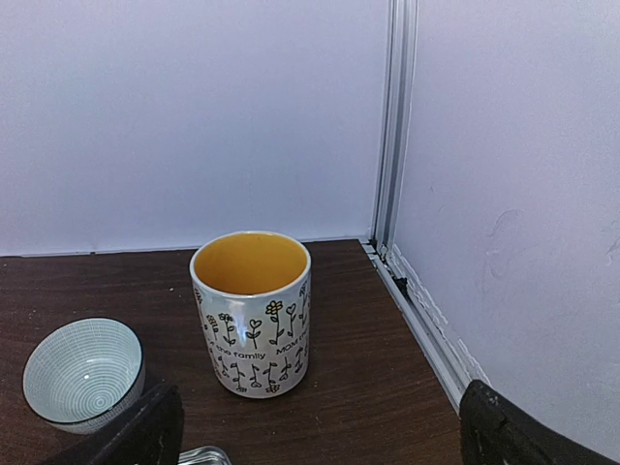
### Camera-to-spot at (163, 17) range? No need to be exact. Tell me briefly.
Approximately 34 cm.

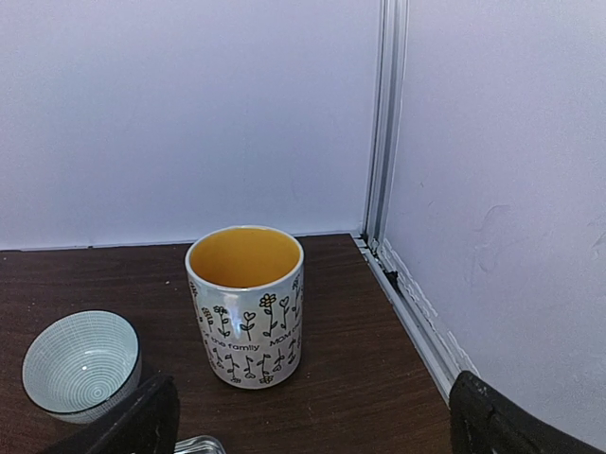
### Camera-to-spot at (167, 341) range? No need to be exact. Tell me briefly.
Approximately 30 cm.

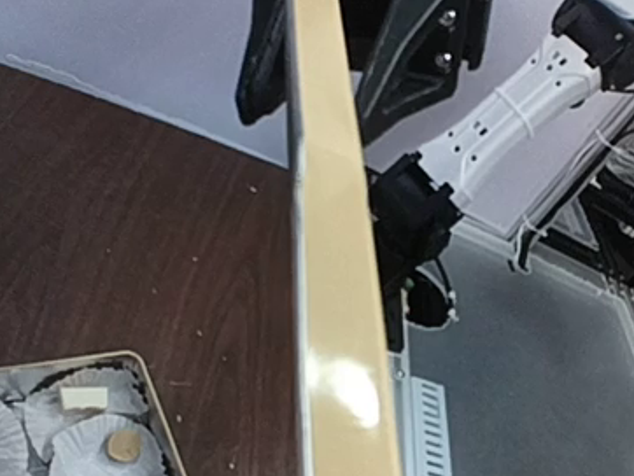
### Camera-to-spot at (521, 345) range? No need to be exact. Tell me briefly.
Approximately 68 cm.

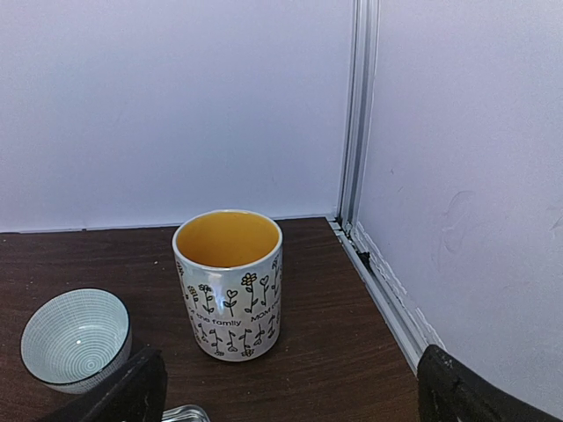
### Camera-to-spot at (84, 369) range? No need to be exact. Tell me briefly.
Approximately 21 cm.

